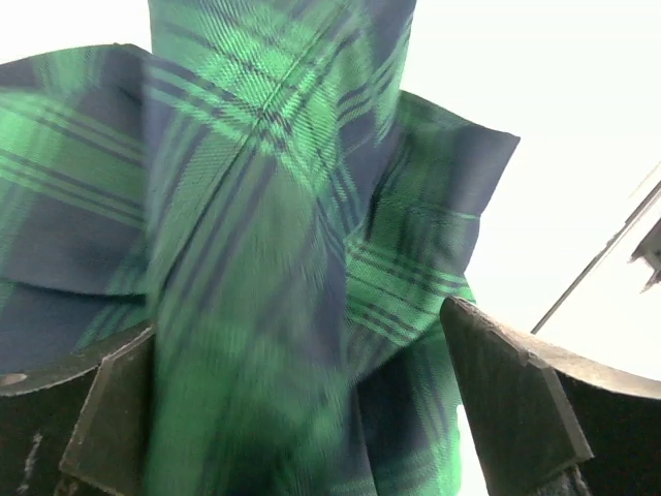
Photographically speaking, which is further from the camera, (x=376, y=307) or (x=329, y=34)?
(x=376, y=307)

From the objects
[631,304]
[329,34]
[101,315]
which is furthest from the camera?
[631,304]

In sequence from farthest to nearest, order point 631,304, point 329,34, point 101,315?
point 631,304 > point 101,315 > point 329,34

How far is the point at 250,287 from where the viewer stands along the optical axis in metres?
0.099

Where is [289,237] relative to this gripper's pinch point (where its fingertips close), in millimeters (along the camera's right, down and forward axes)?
(-9, -23, -45)

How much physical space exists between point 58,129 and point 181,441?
0.144 metres

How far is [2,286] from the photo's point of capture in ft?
0.535

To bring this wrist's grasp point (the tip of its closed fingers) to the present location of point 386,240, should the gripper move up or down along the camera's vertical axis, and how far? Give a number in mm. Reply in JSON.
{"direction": "up", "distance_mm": 25}

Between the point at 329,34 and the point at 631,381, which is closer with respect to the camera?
the point at 631,381

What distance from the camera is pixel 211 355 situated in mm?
97

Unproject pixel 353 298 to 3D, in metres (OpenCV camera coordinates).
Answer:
(0.010, 0.022, 0.190)

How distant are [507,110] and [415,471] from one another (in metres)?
0.339

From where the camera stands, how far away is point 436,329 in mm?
184

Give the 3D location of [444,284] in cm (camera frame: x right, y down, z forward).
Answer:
(5.0, 1.5, 18.0)

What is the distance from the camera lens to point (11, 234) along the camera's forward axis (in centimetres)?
16.3

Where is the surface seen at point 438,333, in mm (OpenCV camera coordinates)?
(49, 37, 184)

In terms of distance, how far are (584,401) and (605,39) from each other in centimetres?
53.9

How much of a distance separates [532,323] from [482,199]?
24.7 centimetres

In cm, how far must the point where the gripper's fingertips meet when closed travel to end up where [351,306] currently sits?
4.1

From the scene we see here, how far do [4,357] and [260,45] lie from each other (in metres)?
0.154

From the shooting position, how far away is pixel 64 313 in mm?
165

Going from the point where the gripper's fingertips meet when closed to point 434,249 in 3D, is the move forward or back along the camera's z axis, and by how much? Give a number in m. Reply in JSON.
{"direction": "forward", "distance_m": 0.032}

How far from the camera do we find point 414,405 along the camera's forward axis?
6.94 inches

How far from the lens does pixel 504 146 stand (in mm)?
173

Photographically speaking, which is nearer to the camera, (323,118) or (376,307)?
(323,118)

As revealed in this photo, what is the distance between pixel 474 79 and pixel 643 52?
26.9cm

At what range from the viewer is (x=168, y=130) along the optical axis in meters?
0.106
